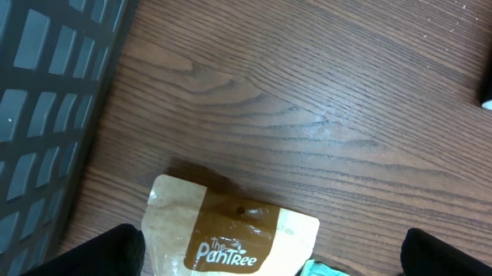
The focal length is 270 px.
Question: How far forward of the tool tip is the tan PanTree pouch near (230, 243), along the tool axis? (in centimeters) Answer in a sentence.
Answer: The tan PanTree pouch near (230, 243) lies ahead of the gripper tips, along the gripper axis, by 9.7 centimeters.

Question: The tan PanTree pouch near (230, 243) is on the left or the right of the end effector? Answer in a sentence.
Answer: Relative to the end effector, the tan PanTree pouch near (230, 243) falls on the left.

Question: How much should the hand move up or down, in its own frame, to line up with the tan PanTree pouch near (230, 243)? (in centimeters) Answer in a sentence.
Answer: The TCP, moving up or down in the gripper frame to center on the tan PanTree pouch near (230, 243), needs to go 10.3 centimeters down.

